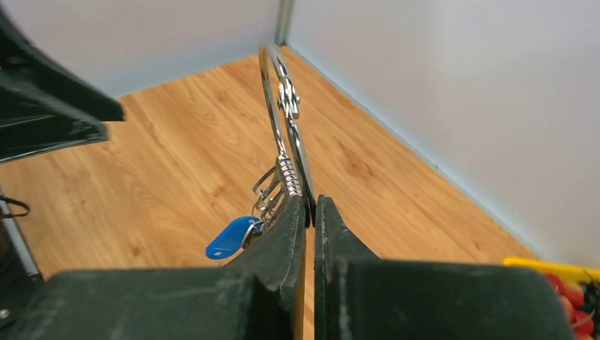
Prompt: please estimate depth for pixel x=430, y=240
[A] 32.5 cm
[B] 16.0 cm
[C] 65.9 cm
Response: [C] 65.9 cm

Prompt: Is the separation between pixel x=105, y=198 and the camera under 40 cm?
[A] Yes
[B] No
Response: [B] No

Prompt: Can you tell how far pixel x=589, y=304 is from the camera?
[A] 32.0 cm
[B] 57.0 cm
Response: [B] 57.0 cm

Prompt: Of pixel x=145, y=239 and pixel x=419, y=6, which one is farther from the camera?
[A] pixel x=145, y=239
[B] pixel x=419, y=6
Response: [B] pixel x=419, y=6

